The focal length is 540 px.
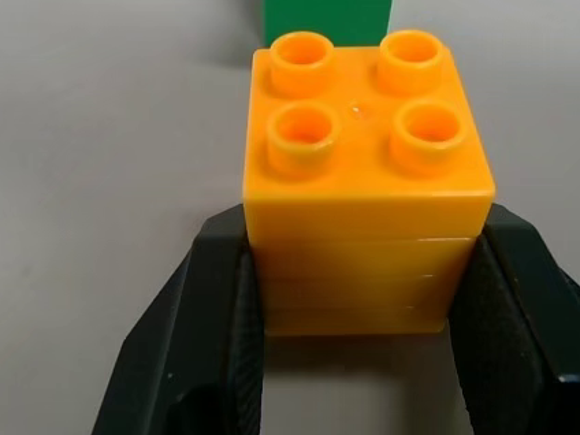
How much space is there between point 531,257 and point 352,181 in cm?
2.6

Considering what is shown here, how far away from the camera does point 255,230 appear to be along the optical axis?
0.074m

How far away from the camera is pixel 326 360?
8.5cm

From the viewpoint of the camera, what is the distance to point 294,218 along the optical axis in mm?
72

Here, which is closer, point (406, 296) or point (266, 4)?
point (406, 296)

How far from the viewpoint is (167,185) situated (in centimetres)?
11.3

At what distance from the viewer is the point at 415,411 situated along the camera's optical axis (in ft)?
0.269

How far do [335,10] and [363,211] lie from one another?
0.242ft

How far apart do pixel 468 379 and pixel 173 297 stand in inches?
1.81

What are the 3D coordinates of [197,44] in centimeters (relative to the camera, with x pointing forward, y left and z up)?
(14.5, 2.5, 4.7)

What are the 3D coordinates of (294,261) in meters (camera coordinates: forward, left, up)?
(0.079, -0.001, -0.006)

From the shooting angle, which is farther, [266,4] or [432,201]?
[266,4]

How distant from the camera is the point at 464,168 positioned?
0.072 m

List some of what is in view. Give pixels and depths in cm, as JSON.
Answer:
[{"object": "yellow cube", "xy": [363, 179], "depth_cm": 7.1}]

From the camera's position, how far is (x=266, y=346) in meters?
0.087

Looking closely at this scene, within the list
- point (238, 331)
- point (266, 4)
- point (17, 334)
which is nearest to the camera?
point (238, 331)

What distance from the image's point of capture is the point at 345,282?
0.083 m
